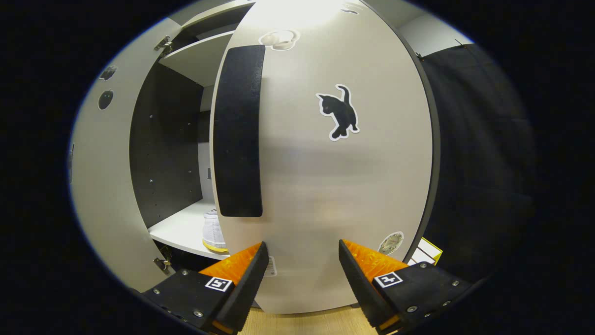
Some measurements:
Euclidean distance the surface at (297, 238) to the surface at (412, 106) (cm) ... 20.1
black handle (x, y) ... (239, 131)
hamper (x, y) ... Not in the image.
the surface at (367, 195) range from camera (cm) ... 13.7
